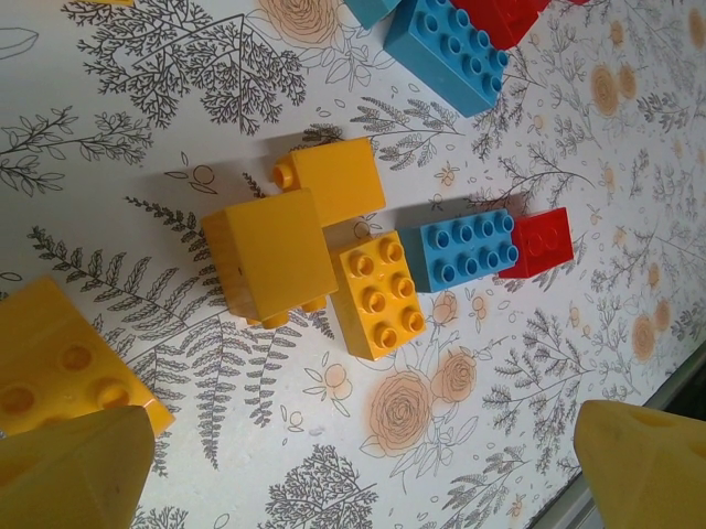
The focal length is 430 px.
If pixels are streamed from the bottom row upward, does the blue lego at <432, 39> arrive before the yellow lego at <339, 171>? no
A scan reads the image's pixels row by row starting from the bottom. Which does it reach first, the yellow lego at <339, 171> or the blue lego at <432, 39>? the yellow lego
